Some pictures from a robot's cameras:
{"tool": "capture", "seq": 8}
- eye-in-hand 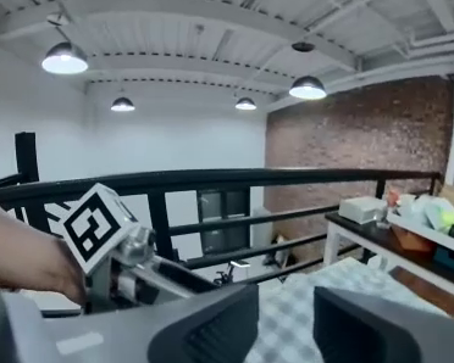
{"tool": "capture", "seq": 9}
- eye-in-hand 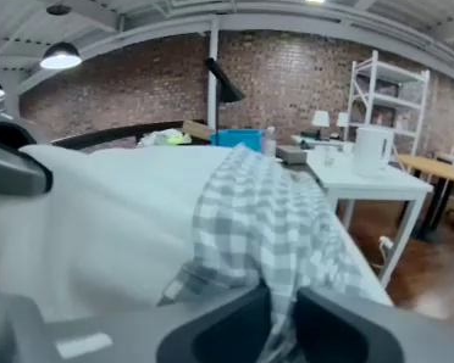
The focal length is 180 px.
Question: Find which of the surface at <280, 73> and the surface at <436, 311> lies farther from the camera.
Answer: The surface at <280, 73>.

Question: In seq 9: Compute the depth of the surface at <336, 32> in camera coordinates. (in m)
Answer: Approx. 2.08 m.

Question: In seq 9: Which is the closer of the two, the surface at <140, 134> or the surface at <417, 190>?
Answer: The surface at <417, 190>.

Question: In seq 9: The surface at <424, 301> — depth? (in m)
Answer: Approx. 0.60 m.

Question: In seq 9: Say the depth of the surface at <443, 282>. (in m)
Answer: Approx. 0.63 m.

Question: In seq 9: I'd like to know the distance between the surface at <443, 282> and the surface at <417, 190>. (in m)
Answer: Approx. 1.03 m.

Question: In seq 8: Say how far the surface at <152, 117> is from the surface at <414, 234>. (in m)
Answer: Approx. 6.26 m.

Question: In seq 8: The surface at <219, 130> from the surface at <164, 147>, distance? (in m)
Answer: Approx. 1.79 m.

